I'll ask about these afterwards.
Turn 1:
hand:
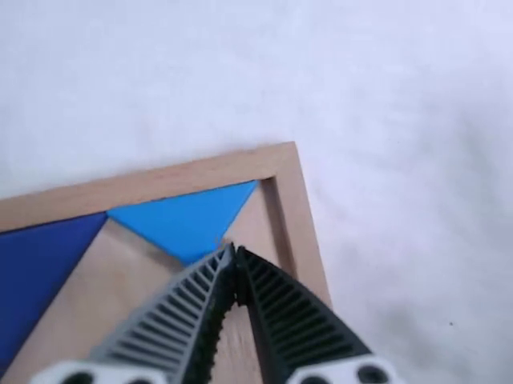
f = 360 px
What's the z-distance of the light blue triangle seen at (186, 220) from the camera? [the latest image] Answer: 0.12 metres
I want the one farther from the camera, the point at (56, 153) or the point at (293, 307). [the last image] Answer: the point at (56, 153)
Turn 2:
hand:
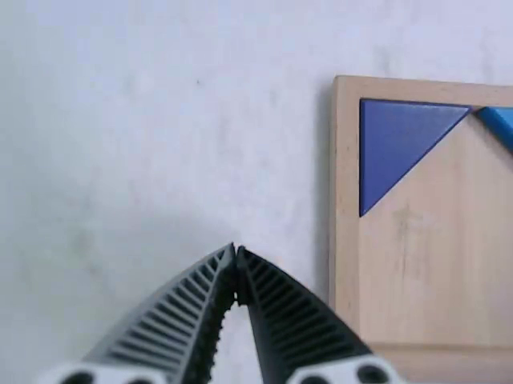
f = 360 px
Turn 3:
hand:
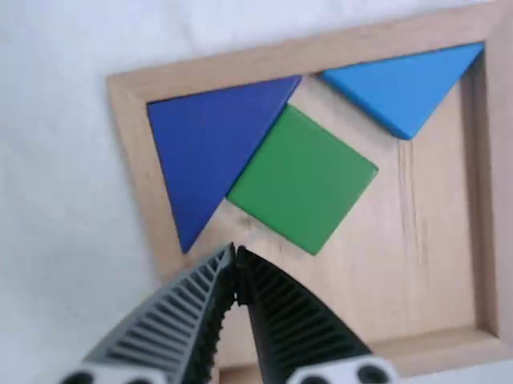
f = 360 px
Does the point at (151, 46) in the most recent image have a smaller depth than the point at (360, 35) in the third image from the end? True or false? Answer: true
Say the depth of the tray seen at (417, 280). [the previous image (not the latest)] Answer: 0.15 metres
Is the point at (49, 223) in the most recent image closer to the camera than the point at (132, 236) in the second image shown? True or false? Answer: true
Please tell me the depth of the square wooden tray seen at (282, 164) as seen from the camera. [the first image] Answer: 0.12 metres
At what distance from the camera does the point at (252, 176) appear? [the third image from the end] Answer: 0.12 metres
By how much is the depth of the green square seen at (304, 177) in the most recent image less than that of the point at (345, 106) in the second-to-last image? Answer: 0.03 metres
